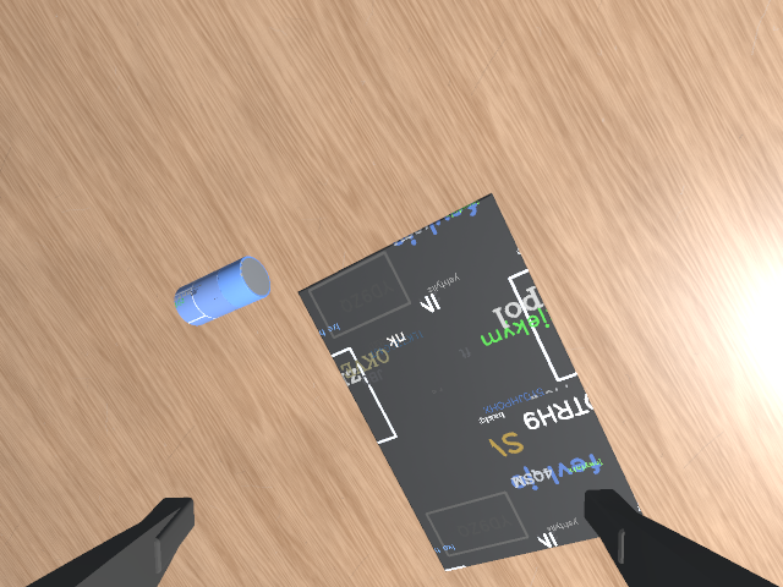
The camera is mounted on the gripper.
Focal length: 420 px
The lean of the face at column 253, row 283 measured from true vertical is 1 deg.
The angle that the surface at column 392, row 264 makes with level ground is 0 deg.
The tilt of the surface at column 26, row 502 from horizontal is 0 deg.
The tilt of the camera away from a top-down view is 19 deg.
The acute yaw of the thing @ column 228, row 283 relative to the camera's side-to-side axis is 24 deg.
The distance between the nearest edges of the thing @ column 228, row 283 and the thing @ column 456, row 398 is 1.7 in.
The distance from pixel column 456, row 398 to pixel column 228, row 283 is 5.5 in.
